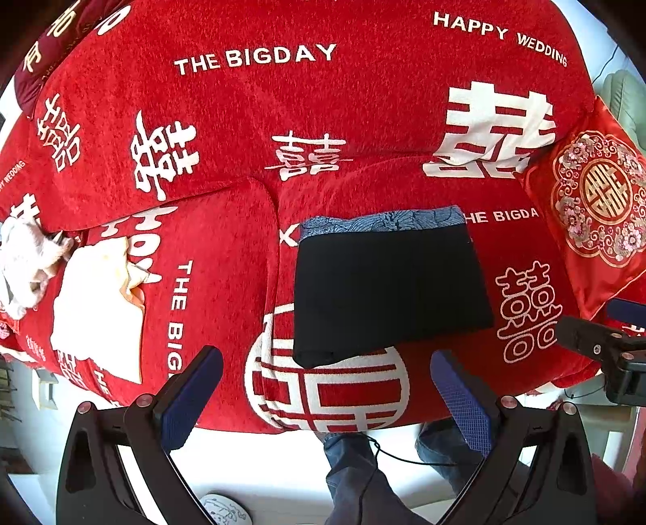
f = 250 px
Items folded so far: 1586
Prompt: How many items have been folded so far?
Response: 1586 items

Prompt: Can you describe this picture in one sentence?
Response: Seen from above between dark gripper jaws, a red covering with white wedding lettering and Chinese characters has a folded black cloth and a cream cloth lying on it, while someone in jeans stands at its edge.

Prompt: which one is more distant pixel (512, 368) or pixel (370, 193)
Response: pixel (370, 193)

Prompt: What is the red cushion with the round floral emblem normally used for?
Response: It is normally used for decoration and for leaning on comfortably.

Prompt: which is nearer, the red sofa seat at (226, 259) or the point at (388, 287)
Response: the point at (388, 287)

